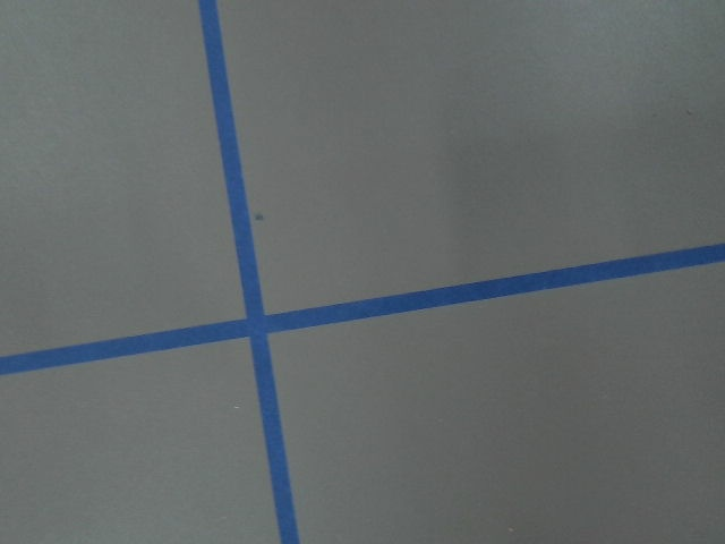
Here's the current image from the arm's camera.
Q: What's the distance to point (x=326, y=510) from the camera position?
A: Estimated at 28.7 centimeters.
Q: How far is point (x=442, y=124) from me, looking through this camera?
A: The camera is 29.6 centimeters from point (x=442, y=124).
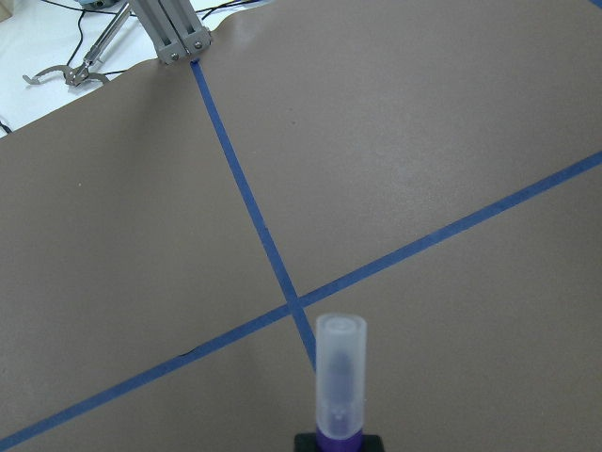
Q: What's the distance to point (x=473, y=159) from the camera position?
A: Estimated at 37.7 centimeters.
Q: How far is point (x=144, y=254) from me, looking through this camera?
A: The camera is 41.5 centimeters from point (x=144, y=254).
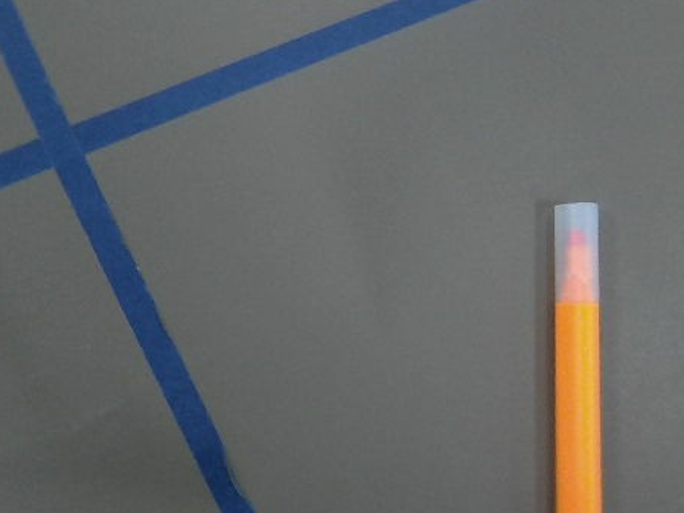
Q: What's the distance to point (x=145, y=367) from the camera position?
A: Estimated at 23.2 centimeters.
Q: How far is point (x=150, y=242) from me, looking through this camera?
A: The camera is 23.4 centimeters from point (x=150, y=242).
